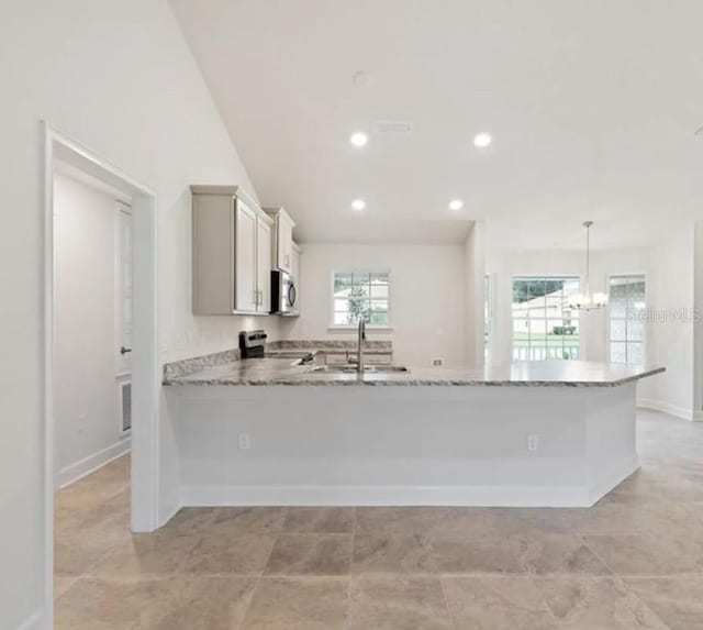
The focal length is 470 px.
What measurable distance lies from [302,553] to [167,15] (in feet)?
11.4

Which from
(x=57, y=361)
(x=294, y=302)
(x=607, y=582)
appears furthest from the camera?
(x=294, y=302)

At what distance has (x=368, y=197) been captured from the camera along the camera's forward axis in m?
5.50

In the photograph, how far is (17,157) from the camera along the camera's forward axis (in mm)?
1770

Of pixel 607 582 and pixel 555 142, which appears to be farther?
pixel 555 142

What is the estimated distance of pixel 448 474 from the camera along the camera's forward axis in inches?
133

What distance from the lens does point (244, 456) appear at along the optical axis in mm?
3396

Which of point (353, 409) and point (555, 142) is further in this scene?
point (555, 142)

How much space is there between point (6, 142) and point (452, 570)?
280 centimetres

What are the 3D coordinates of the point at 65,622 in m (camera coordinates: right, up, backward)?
(-1.28, -1.38, -2.11)

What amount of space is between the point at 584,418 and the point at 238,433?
8.15ft

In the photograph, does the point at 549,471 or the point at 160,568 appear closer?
the point at 160,568

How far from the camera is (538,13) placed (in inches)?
122

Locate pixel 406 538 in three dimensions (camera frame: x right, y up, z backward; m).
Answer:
(0.34, -1.35, -2.86)

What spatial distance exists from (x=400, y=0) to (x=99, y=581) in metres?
3.80

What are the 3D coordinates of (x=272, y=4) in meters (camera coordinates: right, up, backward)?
(-0.51, 2.02, -3.06)

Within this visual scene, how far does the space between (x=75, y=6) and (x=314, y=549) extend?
3026 millimetres

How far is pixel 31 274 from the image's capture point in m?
1.85

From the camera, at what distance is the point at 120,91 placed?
2.55 meters

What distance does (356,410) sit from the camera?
3389 millimetres

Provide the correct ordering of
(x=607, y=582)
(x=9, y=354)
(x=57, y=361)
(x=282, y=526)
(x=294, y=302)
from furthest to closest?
(x=294, y=302) > (x=57, y=361) > (x=282, y=526) > (x=607, y=582) > (x=9, y=354)

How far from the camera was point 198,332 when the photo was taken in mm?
3703

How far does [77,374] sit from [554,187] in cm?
515
